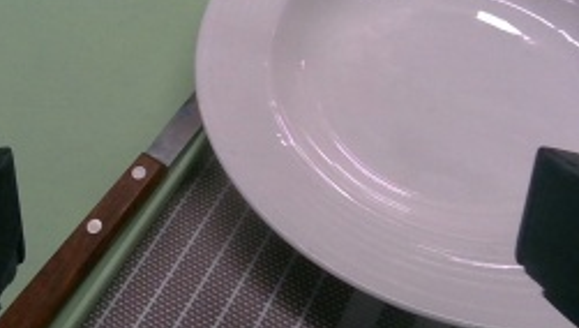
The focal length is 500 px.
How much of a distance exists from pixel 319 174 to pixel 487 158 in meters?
0.070

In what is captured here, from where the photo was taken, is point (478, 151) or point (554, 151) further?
point (478, 151)

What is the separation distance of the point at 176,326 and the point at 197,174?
0.206ft

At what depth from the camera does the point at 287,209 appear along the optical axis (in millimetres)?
178

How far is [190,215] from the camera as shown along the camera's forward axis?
20.6 centimetres

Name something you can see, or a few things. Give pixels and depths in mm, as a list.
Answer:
- plate (469, 88): 226 mm
- knife (79, 255): 183 mm

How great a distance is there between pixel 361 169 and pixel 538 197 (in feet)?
0.374

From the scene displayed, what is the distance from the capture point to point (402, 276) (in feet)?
0.555

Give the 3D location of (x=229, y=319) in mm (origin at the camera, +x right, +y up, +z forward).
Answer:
(-23, -57, 187)

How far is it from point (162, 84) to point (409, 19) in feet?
0.396

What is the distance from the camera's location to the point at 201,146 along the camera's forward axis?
215 mm

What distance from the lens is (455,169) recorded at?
0.685 feet

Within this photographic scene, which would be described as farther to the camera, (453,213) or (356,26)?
(356,26)

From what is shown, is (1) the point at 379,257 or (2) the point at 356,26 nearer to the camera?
(1) the point at 379,257

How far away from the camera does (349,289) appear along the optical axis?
19.4 centimetres

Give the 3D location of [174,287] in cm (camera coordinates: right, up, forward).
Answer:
(-4.5, -4.7, 19.2)

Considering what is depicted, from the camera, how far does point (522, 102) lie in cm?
22.3

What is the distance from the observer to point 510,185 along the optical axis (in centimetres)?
20.6
